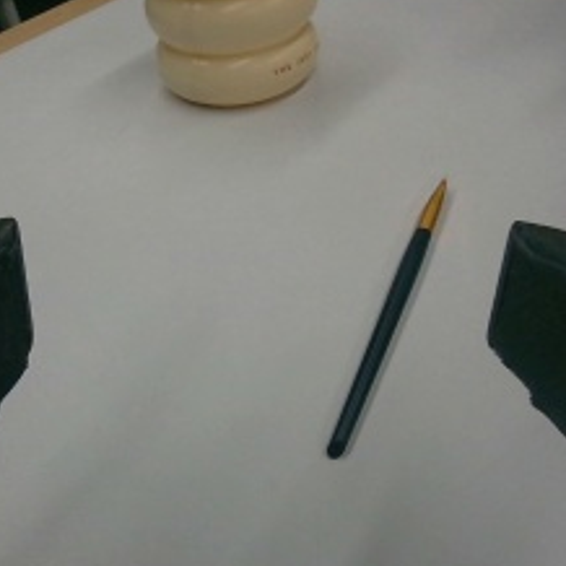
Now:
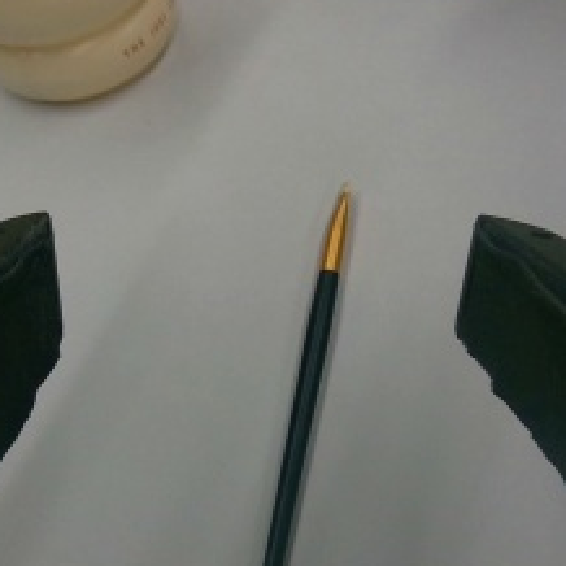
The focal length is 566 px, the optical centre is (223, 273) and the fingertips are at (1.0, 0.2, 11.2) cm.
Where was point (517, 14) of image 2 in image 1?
out of view
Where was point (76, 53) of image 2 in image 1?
[235, 66]
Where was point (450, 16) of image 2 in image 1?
[551, 82]
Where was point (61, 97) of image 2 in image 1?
[214, 101]
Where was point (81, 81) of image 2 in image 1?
[235, 88]
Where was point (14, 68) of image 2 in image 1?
[183, 72]
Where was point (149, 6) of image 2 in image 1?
[300, 42]
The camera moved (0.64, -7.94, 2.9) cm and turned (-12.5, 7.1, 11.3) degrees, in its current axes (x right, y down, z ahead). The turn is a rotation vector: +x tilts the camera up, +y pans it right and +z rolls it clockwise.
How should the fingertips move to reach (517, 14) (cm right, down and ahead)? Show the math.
In image 1: out of view, so can't triangulate
Estimated depth ≈ 27.0 cm
Right of the camera ≈ 14.2 cm
Down from the camera ≈ -12.5 cm
From the fingertips = (right, down, depth) - fingertips = (14.2, -12.5, 27.0) - (1.0, 0.2, 11.2) = (13.2, -12.7, 15.8) cm
Would the fingertips close on that exact spot? no
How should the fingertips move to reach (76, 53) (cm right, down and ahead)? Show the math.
In image 1: (235, 66)
Lens distortion: small
With the camera's turn undone = (235, 66) rotated by (12.5, -7.1, -11.3) degrees = (103, -82)
Shift in y = -82 - 53 = -135 px
Pixels from centre = -82 - 273 = -355 px
Depth = (focal length * move down - pixels from centre * move ahead) / shift = (566 * (-7.94) - (-355) * 2.9) / (-135) = (-4494.04 - (-1029.5)) / (-135) = -3464.54 / (-135) = 25.7 cm
Right of the camera = (x - centre x) * depth / focal length = (76 - 223) * 25.7 / 566 = -6.7 cm
Down from the camera = (y - centre y) * depth / focal length = (53 - 273) * 25.7 / 566 = -10.0 cm
From the fingertips = (right, down, depth) - fingertips = (-6.7, -10.0, 25.7) - (1.0, 0.2, 11.2) = (-7.7, -10.2, 14.5) cm
Would the fingertips close on that exact spot? no
